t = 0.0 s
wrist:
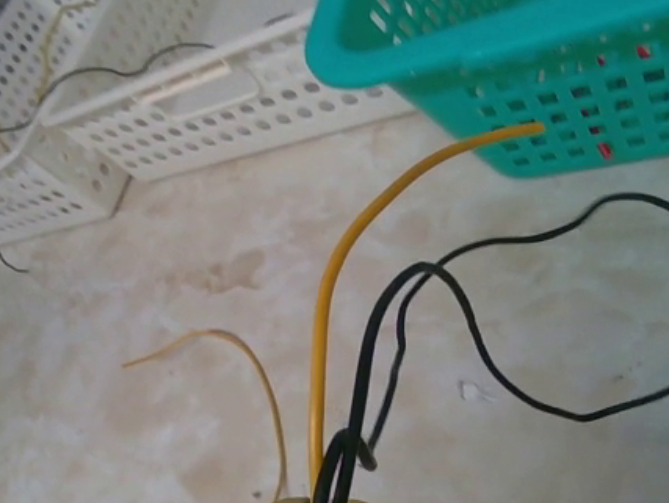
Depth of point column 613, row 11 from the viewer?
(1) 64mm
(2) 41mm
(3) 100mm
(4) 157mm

(4) 157mm

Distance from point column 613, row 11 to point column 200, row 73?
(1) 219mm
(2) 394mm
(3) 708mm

(1) 219mm

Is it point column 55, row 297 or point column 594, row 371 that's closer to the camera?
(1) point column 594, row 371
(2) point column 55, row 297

(1) point column 594, row 371

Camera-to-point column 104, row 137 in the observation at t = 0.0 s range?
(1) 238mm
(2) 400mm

(2) 400mm

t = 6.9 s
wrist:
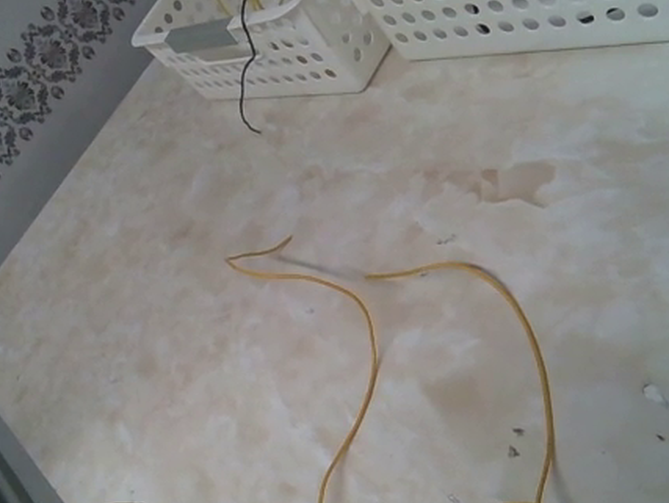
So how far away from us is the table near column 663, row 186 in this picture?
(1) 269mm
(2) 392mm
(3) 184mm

(1) 269mm

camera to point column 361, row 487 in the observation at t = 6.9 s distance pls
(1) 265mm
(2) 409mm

(1) 265mm

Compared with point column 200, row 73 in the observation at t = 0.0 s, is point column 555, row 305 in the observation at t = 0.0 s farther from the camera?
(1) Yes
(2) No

(2) No

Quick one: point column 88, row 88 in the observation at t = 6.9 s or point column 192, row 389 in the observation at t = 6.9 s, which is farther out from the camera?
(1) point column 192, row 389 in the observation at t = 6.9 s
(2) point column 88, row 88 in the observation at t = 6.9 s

(2) point column 88, row 88 in the observation at t = 6.9 s

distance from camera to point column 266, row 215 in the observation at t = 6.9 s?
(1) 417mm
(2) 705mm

(1) 417mm

